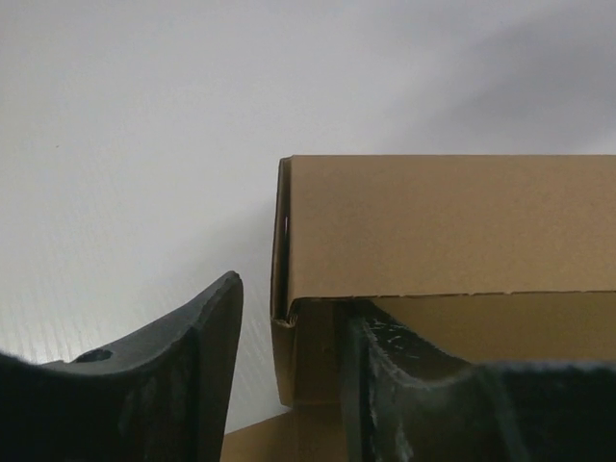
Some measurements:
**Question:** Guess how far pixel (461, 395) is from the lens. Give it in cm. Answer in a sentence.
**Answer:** Measured from the camera, pixel (461, 395) is 3.9 cm away.

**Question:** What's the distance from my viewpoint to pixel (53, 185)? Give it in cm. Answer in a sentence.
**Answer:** The distance between the lens and pixel (53, 185) is 21.9 cm.

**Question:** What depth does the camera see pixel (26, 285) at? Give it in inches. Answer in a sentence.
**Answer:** Measured from the camera, pixel (26, 285) is 7.5 in away.

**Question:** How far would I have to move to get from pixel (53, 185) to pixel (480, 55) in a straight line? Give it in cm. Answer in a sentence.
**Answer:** The actual distance between pixel (53, 185) and pixel (480, 55) is close to 28.5 cm.

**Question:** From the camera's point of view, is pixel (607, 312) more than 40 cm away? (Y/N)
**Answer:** N

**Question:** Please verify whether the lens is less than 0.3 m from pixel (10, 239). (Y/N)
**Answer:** Y

